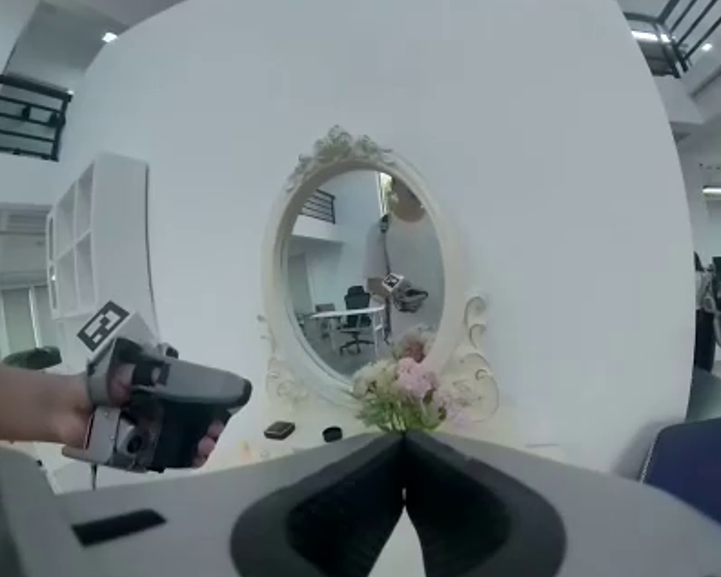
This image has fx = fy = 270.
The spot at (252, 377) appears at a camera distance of 826 millimeters.
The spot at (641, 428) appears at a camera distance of 430 millimeters.
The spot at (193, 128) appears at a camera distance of 908 millimeters.
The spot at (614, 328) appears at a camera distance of 452 millimeters.
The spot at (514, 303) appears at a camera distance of 523 millimeters.
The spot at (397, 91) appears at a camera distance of 583 millimeters.
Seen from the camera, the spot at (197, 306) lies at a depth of 935 millimeters.
